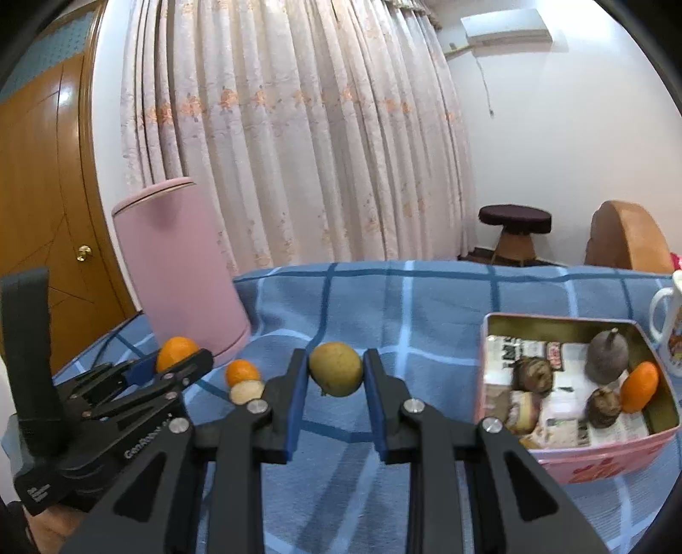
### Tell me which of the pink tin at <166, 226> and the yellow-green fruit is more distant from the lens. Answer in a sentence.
Checking the pink tin at <166, 226> against the yellow-green fruit, the farther from the camera turns out to be the pink tin.

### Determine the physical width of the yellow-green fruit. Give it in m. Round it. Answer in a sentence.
Side to side, the width of the yellow-green fruit is about 0.02 m.

